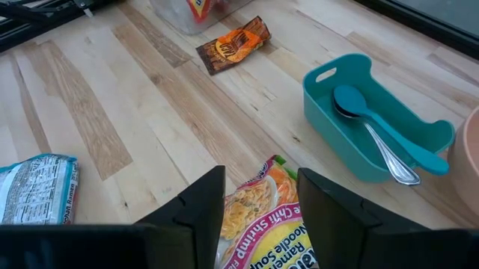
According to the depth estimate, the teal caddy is 28 centimeters from the camera.
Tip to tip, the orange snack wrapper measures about 12 centimeters.
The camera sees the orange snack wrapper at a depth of 42 centimeters.
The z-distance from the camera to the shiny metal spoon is 24 centimeters.
